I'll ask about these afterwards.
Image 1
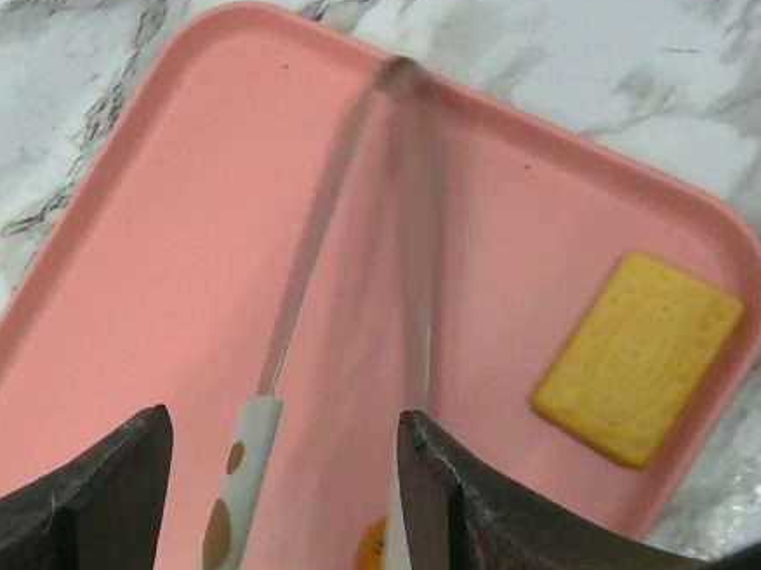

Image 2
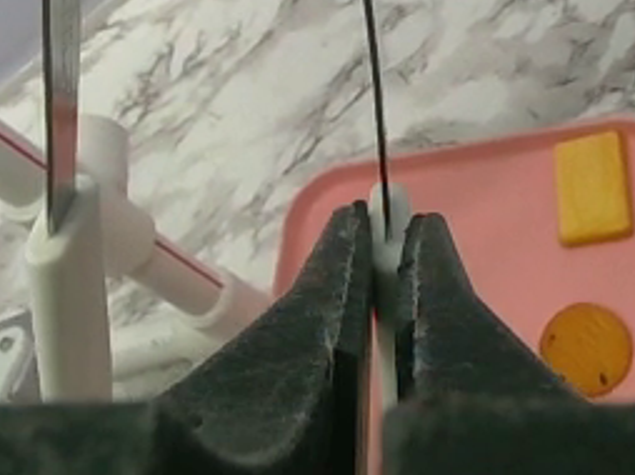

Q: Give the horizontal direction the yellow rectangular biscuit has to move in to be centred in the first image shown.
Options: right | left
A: left
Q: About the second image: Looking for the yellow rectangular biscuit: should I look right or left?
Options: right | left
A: right
